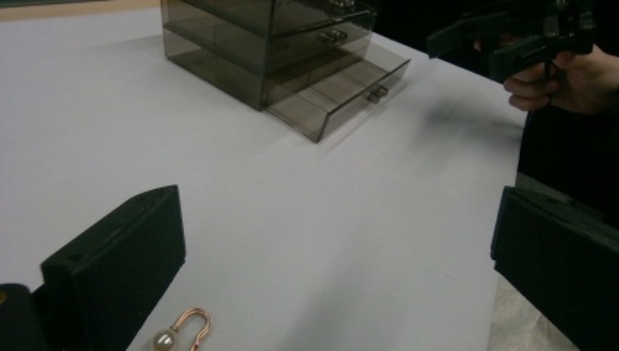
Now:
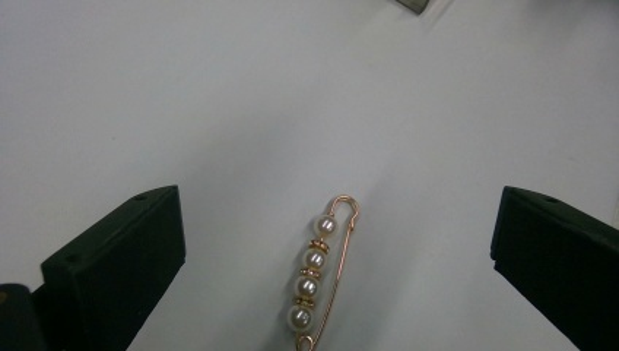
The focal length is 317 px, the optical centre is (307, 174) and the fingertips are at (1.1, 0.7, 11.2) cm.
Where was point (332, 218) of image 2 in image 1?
[173, 333]
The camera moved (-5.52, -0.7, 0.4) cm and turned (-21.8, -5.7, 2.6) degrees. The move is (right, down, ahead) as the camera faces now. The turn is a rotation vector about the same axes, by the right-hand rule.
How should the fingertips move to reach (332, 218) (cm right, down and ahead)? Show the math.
In image 1: (173, 333)
Lens distortion: small
Corrected for the turn = (173, 333) rotated by (21.8, 5.7, -2.6) degrees = (224, 202)
Disparity in x = 224 - 332 = -108 px
Pixels from centre = 224 - 307 = -83 px
Depth = (focal length * move right - pixels from centre * move ahead) / disparity = (317 * (-5.52) - (-83) * 0.4) / (-108) = (-1749.84 - (-33.2)) / (-108) = -1716.64 / (-108) = 15.9 cm
Right of the camera = (x - centre x) * depth / focal length = (332 - 307) * 15.9 / 317 = 1.3 cm
Down from the camera = (y - centre y) * depth / focal length = (218 - 174) * 15.9 / 317 = 2.2 cm
Offset = (right, down, depth) - fingertips = (1.3, 2.2, 15.9) - (1.1, 0.7, 11.2) = (0.2, 1.5, 4.7) cm
Would the fingertips close on that exact spot? no
